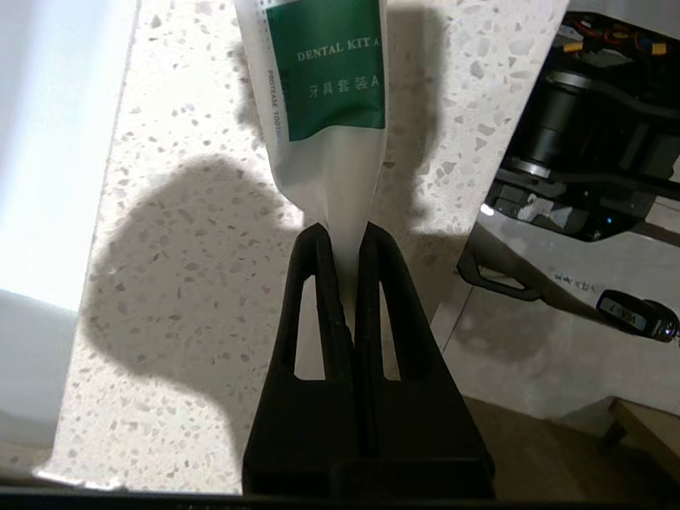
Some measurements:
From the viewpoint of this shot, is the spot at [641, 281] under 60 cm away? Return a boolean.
False
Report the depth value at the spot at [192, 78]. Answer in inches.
5.7 in.
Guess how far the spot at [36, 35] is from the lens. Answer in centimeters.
26.6 cm.
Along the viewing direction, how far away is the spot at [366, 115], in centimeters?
10.8 cm.
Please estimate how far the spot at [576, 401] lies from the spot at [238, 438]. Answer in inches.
49.8 in.
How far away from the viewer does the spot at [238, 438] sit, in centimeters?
18.4 cm.
